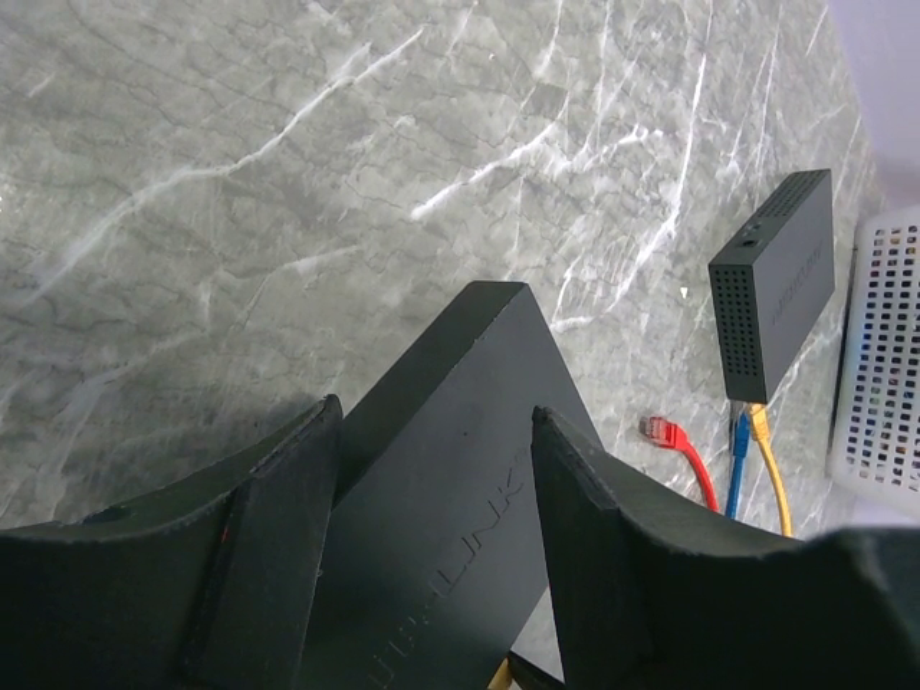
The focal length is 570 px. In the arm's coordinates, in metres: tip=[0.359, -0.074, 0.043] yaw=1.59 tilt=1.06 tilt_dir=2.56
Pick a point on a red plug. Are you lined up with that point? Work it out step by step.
Red plug: pixel (663, 431)
Spot straight below the gripper: (418, 411)
Gap right in the image ≈ 0.179 m
Gap up in the image ≈ -0.034 m
Image right, in the arm's axes = (cos(yaw), sin(yaw)) = (cos(1.59), sin(1.59)) = (-0.019, 1.000)
Image up, in the arm's axes = (-sin(yaw), cos(yaw)) = (-1.000, -0.019)
Move = gap right × image right + gap up × image up = 0.179 × (-0.019, 1.000) + (-0.034) × (-1.000, -0.019) = (0.031, 0.180) m
New position = tip + move = (0.359, -0.074) + (0.031, 0.180) = (0.390, 0.106) m
Length of the move = √(0.031² + 0.180²) = 0.183 m
Lined up (within 0.02 m)? 0.183 ≥ 0.02, so no
